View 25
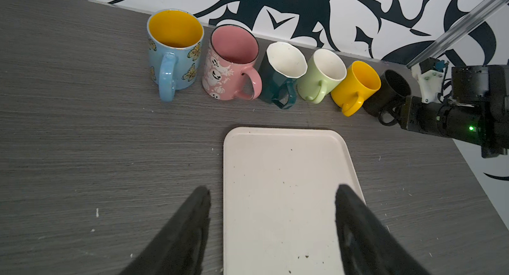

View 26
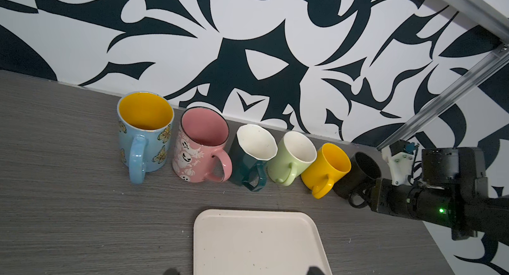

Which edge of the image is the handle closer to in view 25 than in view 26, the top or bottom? top
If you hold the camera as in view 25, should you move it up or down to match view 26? up
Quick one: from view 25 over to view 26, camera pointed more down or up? up
